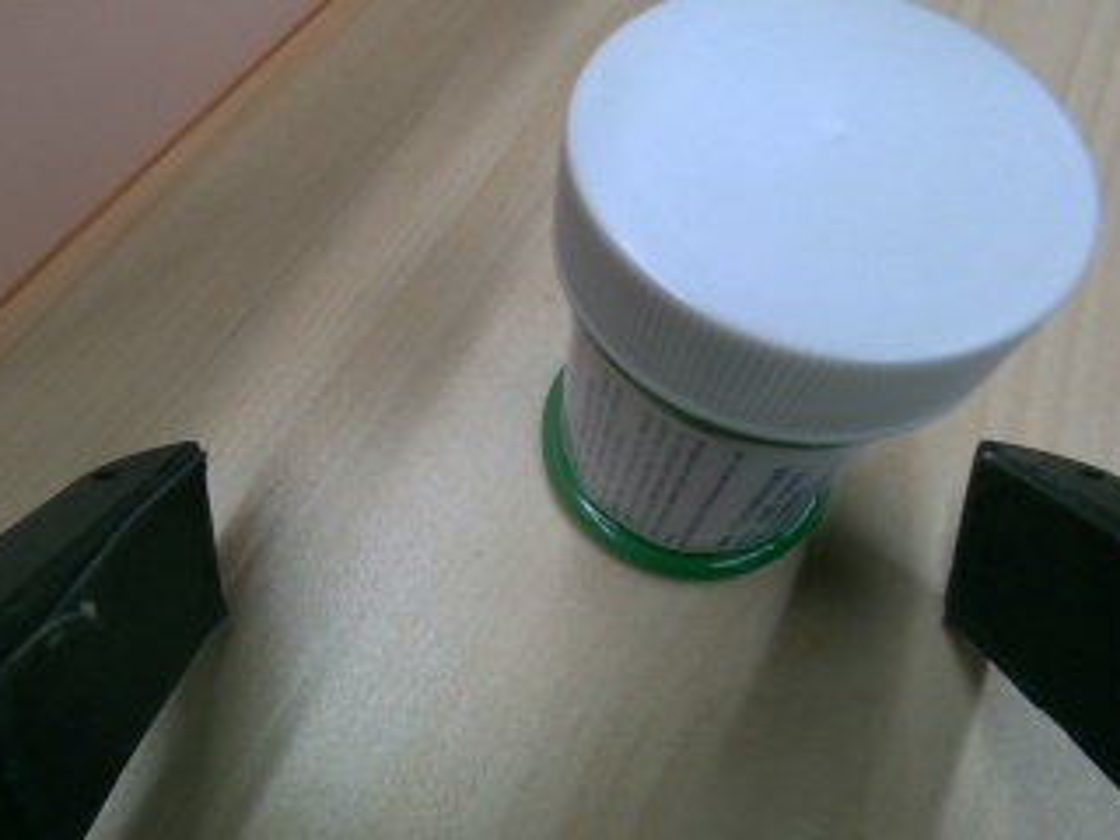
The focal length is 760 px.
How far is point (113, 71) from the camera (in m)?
0.140
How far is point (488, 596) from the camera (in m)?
0.098
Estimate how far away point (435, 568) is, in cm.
10.0
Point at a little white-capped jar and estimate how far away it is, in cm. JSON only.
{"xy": [796, 264], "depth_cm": 5.3}
